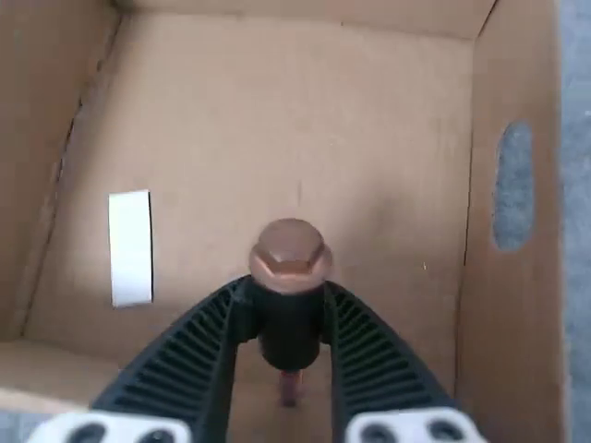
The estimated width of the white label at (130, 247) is 19 millimeters.
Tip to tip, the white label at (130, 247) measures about 54 millimeters.
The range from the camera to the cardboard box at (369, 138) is 205 millimeters.
